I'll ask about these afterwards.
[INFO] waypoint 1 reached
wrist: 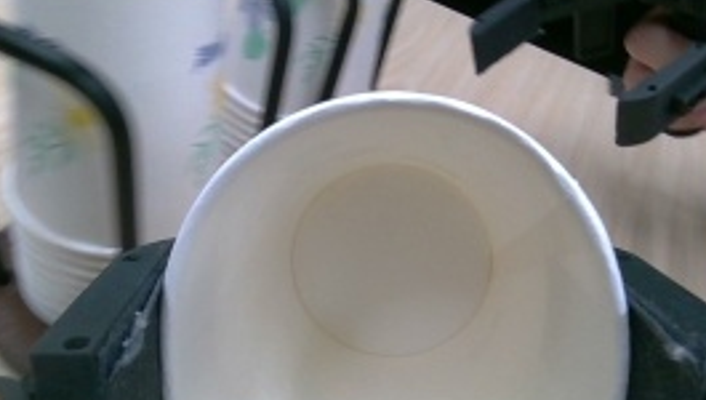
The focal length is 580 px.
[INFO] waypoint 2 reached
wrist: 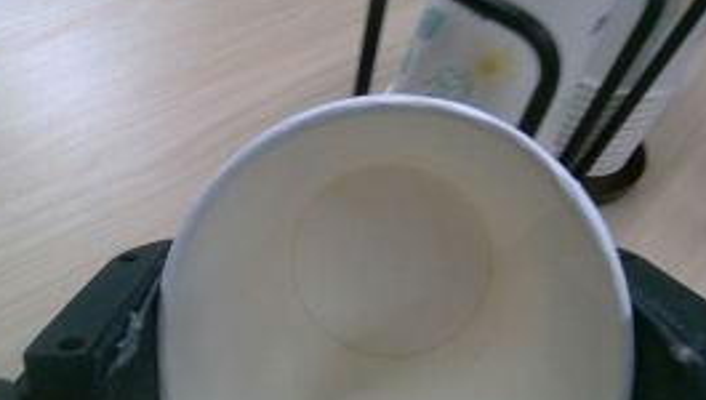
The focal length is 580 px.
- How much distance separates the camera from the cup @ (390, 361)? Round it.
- About 5 inches
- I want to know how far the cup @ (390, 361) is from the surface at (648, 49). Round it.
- About 8 inches
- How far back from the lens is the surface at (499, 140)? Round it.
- About 3 inches
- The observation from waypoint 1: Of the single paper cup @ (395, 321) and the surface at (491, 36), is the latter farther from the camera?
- Yes
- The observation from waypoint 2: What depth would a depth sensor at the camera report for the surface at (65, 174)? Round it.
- About 10 inches
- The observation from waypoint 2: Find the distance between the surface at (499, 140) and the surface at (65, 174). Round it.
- About 9 inches
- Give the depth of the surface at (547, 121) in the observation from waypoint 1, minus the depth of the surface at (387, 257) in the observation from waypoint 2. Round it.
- 13 inches
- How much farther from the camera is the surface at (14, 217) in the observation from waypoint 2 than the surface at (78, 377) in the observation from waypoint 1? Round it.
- 7 inches
